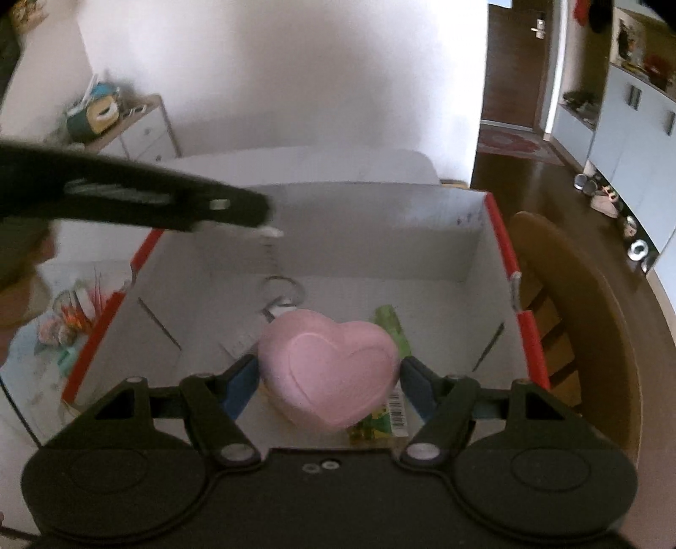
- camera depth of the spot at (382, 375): 11.9cm
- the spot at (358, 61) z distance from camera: 87.5cm
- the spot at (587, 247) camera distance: 128.8cm
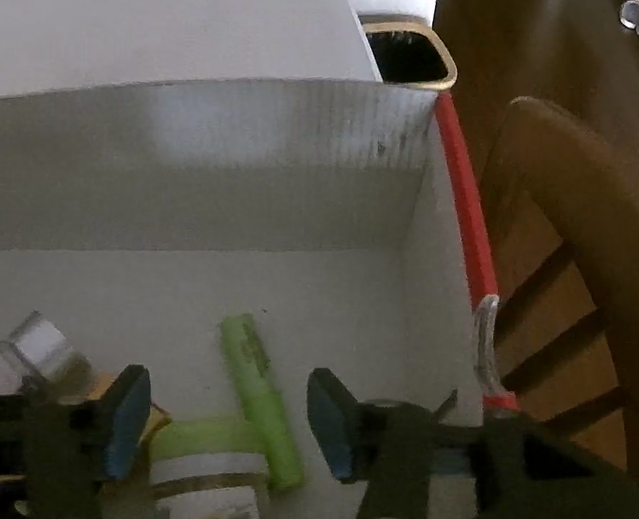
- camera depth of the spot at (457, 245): 16.5cm
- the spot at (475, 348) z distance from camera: 14.8cm
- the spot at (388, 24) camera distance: 113.8cm
